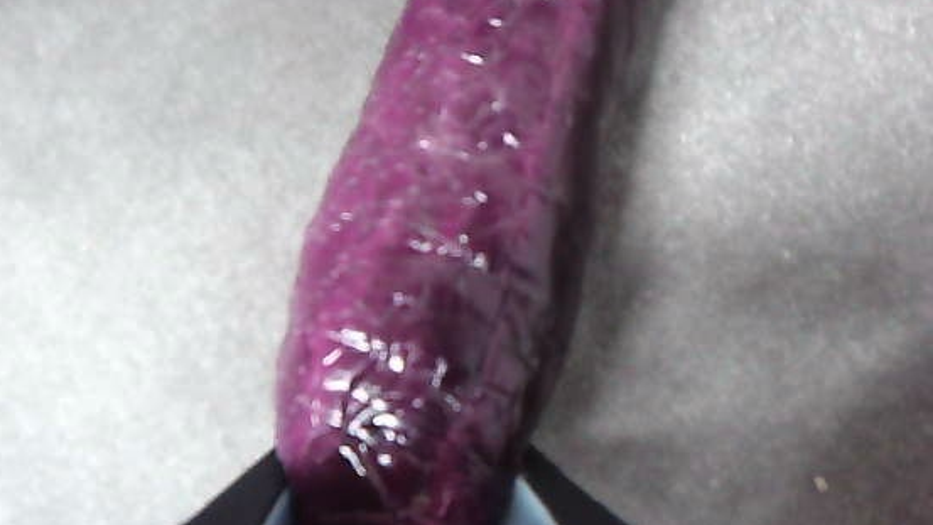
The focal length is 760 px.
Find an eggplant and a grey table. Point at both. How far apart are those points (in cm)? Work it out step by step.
Eggplant: pixel (444, 254), depth ≈ 10.2 cm
Grey table: pixel (58, 203), depth ≈ 15.0 cm
Difference in the image plane ≈ 7.5 cm
Depth difference = 15.0 − 10.2 = 4.8 cm
Distance = √(difference in the image plane² + depth difference²) = √(7.5² + 4.8²) = 8.9 cm
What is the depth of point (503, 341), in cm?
10.3
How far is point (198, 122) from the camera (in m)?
0.148
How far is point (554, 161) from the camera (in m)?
0.107
